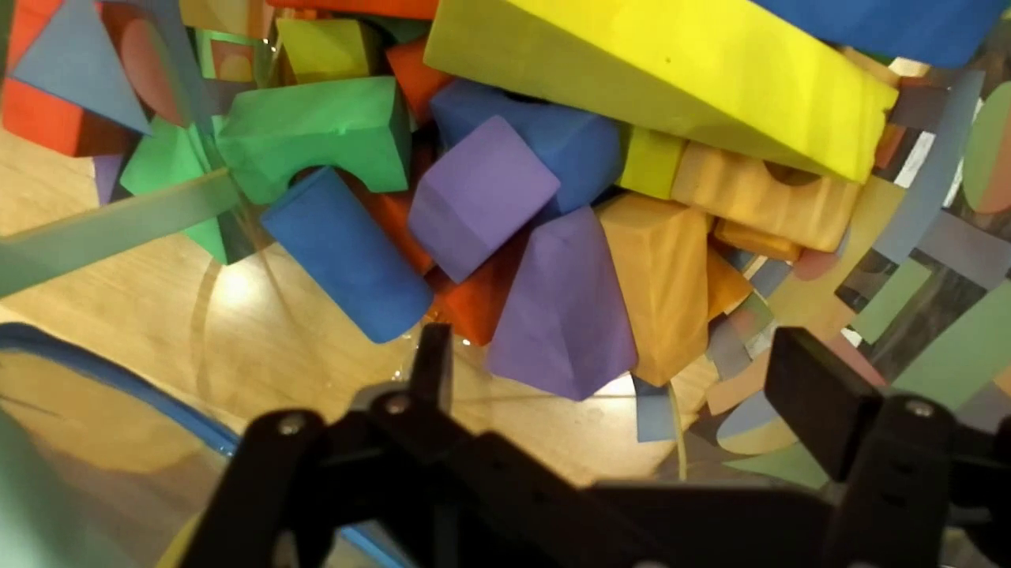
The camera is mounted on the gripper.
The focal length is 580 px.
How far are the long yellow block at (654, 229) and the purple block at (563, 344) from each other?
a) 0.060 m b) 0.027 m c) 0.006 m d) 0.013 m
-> a
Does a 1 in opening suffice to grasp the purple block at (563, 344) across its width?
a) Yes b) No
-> b
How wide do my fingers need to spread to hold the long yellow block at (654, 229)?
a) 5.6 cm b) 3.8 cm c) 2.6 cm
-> b
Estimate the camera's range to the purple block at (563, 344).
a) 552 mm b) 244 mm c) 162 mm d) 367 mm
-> b
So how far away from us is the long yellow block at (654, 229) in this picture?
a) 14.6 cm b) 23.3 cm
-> b
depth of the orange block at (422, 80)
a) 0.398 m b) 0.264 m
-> b
